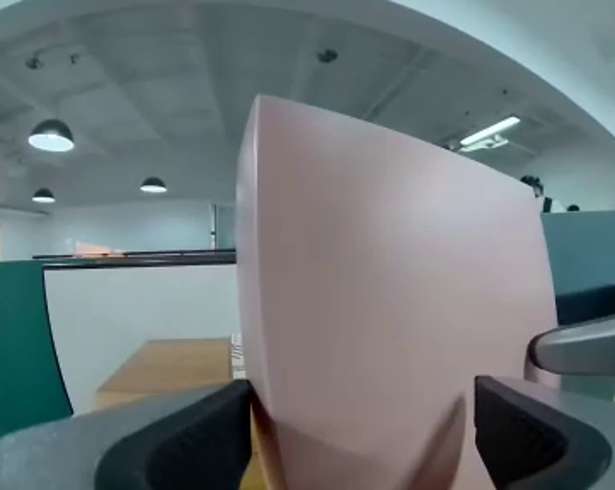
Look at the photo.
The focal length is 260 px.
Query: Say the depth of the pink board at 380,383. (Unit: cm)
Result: Around 9 cm.
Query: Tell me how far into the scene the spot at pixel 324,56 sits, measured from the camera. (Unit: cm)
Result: 218 cm or so.
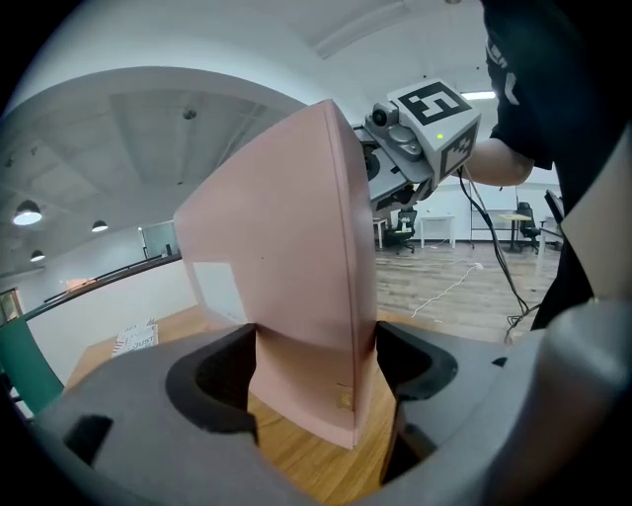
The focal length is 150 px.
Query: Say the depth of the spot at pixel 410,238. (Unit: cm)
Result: Around 355 cm.
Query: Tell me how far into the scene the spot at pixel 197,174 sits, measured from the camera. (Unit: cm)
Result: 388 cm or so.
